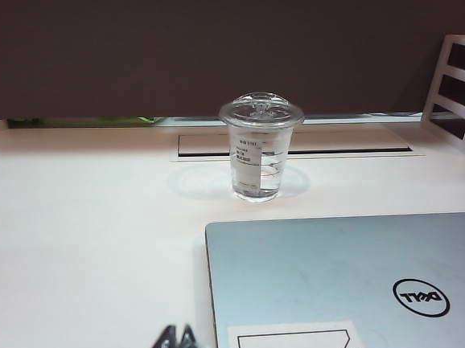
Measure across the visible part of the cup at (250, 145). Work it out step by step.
Real size: about 12.5 cm
Opposite edges: (234, 191), (269, 93)
Apparent size = sqrt((269 - 234)^2 + (191 - 93)^2) = 104 px
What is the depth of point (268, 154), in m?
0.41
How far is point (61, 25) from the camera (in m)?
0.57
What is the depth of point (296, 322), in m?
0.26
